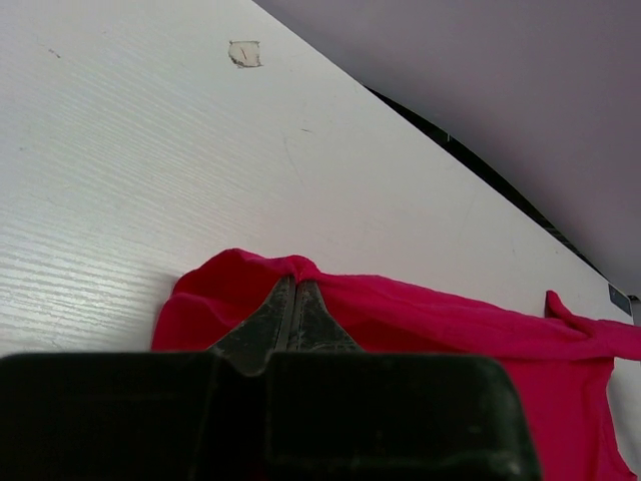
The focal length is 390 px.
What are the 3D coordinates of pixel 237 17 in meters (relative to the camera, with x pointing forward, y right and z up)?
(0.288, -0.056, 0.168)

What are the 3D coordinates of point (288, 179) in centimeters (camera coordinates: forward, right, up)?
(28.5, -1.7, 4.7)

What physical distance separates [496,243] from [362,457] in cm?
47.6

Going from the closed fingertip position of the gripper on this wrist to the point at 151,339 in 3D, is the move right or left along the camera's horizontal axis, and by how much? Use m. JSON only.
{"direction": "left", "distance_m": 0.079}

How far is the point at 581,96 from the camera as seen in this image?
383 mm

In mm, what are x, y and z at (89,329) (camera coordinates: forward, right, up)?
(189, -108, -41)

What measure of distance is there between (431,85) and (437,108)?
40 millimetres

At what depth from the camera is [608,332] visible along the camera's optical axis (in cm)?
48.6

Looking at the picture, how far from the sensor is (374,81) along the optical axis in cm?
39.5

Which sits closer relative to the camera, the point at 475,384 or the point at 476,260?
the point at 475,384

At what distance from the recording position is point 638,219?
55.2 centimetres

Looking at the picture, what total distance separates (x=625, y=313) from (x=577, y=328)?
13.07 inches

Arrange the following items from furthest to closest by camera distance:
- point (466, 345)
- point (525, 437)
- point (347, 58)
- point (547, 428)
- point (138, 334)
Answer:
point (547, 428), point (347, 58), point (466, 345), point (138, 334), point (525, 437)

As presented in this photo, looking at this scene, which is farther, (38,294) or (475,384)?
(38,294)

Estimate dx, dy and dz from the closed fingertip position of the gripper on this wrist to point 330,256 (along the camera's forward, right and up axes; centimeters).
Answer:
(14.4, 1.8, 0.8)

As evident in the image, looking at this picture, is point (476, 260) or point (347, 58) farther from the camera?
point (476, 260)

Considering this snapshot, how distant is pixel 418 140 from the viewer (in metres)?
0.40

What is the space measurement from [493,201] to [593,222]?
23.2 cm

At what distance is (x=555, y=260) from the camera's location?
553mm

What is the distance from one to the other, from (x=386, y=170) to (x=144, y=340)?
0.809 ft

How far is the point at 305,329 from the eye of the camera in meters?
0.09

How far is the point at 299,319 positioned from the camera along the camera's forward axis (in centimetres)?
10.1

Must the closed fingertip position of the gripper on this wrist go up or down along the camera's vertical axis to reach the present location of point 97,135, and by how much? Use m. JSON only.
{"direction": "up", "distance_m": 0.075}

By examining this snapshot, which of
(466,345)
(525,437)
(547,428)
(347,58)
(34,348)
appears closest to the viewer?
(525,437)

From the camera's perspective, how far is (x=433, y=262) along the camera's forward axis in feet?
1.22

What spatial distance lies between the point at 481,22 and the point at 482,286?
25.0 cm

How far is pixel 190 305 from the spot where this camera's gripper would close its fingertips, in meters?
0.08
